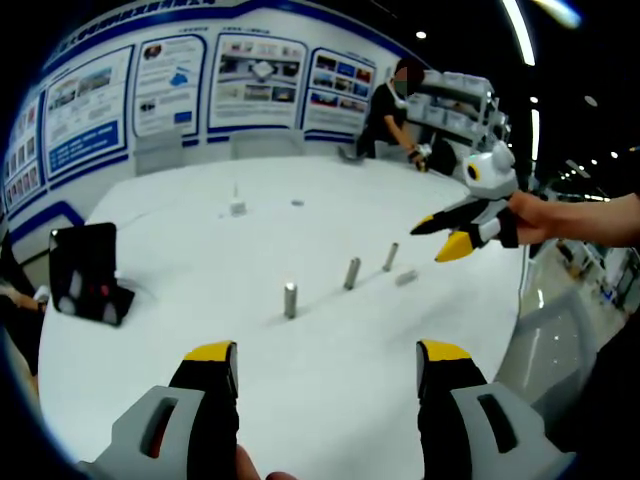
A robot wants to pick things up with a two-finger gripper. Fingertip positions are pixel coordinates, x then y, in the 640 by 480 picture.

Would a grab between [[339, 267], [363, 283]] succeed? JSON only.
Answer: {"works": true}

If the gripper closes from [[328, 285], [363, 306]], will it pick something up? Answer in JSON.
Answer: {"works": false, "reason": "misses"}

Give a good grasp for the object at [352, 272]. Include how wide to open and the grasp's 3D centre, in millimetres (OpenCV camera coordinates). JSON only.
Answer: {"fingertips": [[336, 266], [368, 283]], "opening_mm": 57, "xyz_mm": [43, 46, 320]}

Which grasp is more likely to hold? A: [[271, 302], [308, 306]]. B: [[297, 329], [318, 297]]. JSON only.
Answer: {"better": "A", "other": "misses"}

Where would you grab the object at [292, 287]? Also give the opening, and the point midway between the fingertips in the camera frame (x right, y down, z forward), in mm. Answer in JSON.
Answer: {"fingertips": [[268, 298], [312, 307]], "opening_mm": 58, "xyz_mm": [-42, 73, 259]}

